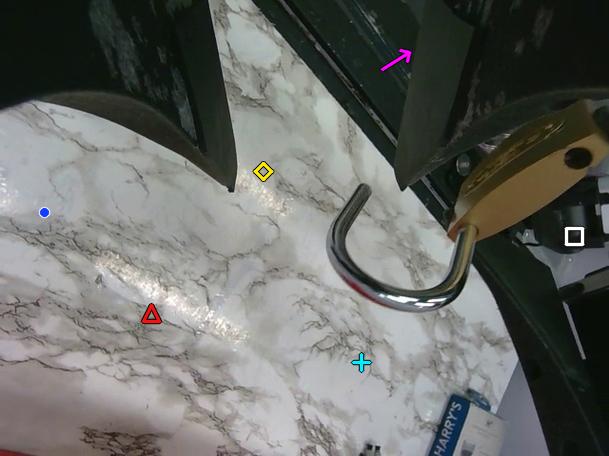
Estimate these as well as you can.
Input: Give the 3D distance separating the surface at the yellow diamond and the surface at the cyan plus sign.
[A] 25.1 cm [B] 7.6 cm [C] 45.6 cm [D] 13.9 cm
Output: [A]
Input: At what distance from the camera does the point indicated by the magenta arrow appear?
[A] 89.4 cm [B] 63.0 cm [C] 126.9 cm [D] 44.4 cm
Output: [D]
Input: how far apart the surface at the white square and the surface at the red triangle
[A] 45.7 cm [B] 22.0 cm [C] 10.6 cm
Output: [A]
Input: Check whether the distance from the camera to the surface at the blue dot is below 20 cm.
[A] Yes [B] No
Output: [B]
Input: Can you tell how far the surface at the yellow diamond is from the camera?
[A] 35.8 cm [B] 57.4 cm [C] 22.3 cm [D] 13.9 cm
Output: [A]
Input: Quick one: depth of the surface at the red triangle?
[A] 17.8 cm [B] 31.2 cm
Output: [B]
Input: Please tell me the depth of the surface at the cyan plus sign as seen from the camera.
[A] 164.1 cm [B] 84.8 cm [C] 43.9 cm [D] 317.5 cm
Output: [C]
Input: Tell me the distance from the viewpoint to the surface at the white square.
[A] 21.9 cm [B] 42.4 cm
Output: [B]
